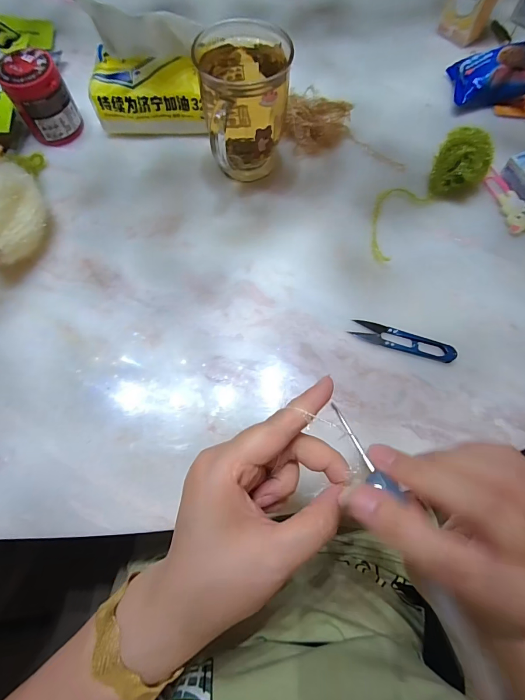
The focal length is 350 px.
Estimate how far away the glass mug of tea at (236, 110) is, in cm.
38.2
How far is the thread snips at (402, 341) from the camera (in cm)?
35.2
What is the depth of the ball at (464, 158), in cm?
39.9
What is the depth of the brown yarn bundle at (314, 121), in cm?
42.8
